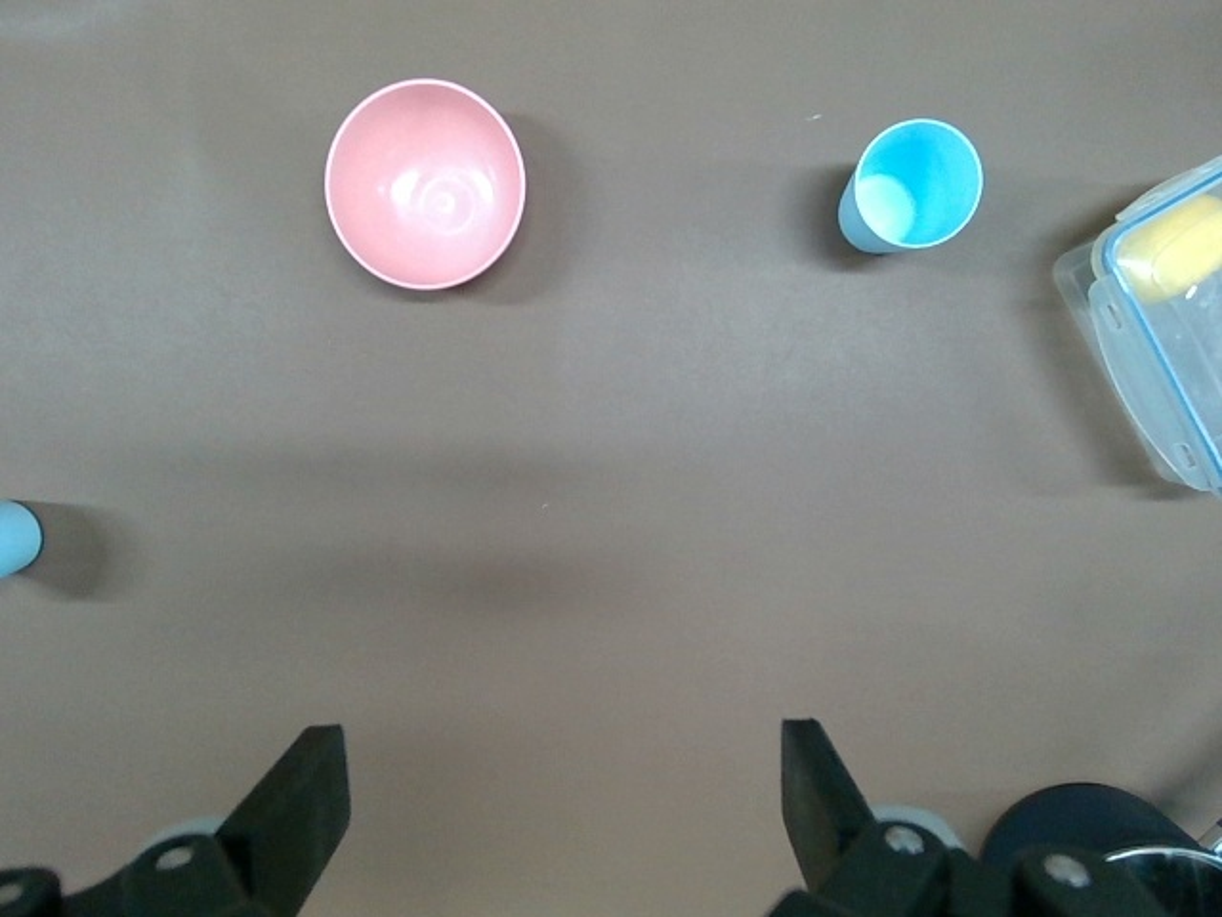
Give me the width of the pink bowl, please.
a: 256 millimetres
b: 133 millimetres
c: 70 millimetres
b: 133 millimetres
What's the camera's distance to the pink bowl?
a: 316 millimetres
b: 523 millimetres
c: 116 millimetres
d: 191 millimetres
b: 523 millimetres
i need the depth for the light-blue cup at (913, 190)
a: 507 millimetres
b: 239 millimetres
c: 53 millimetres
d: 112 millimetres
a: 507 millimetres
